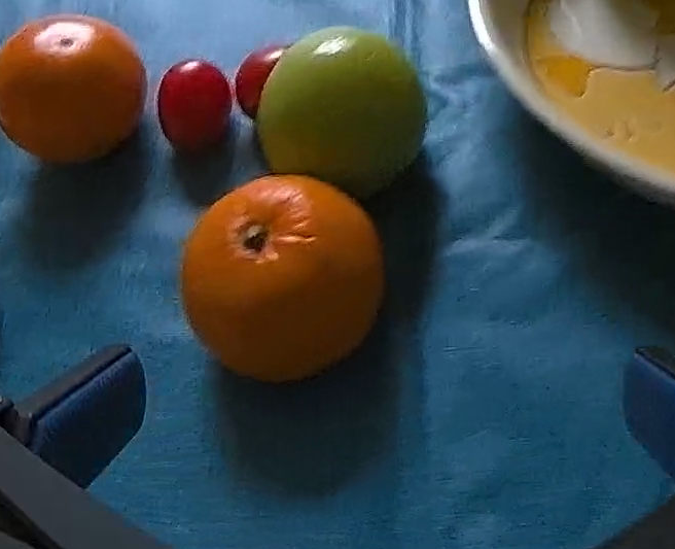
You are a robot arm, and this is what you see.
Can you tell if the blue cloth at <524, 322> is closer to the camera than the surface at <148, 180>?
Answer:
Yes.
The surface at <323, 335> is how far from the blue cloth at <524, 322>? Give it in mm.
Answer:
61 millimetres.
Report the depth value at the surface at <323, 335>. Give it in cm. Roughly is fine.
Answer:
21 centimetres.
